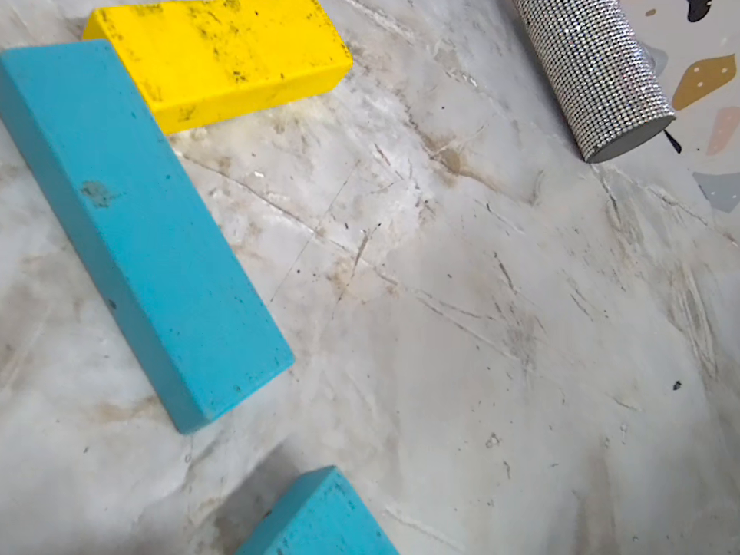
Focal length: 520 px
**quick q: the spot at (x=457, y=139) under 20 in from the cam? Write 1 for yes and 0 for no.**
1

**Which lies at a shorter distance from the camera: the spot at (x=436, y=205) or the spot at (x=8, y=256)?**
The spot at (x=8, y=256)

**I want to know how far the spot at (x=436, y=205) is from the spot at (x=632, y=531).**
About 5.2 in

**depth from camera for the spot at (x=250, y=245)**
About 5.6 in

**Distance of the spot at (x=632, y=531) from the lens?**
About 8.5 in

